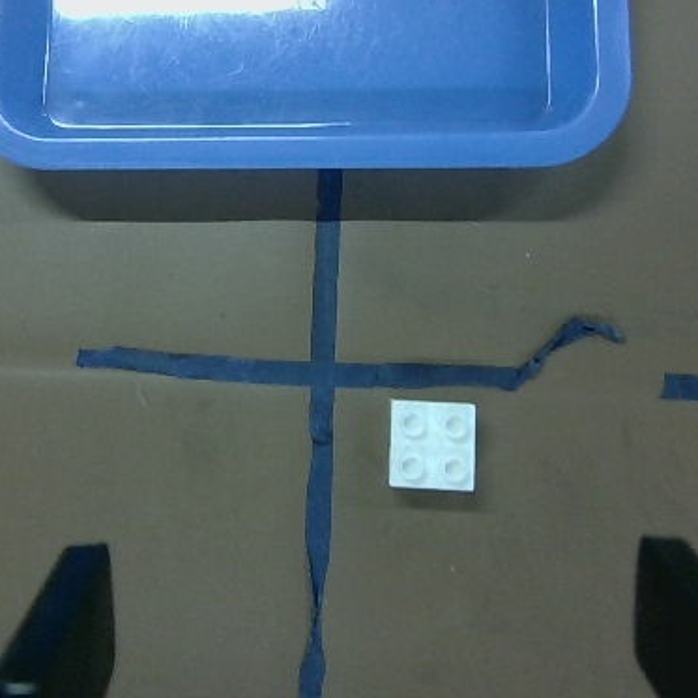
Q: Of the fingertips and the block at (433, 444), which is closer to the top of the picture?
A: the block at (433, 444)
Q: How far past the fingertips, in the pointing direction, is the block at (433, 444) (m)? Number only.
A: 0.163
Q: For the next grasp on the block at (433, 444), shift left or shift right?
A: right
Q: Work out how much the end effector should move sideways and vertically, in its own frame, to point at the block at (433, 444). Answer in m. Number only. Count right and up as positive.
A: 0.035, -0.030
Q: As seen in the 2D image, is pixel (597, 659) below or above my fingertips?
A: below
